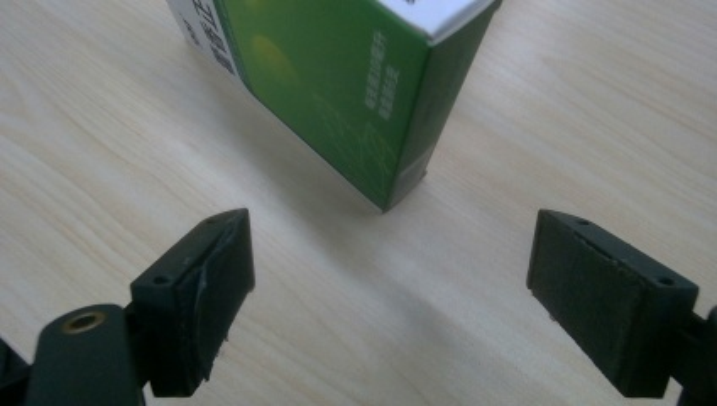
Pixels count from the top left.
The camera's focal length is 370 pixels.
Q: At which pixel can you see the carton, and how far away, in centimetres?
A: (339, 76), 10.6 centimeters
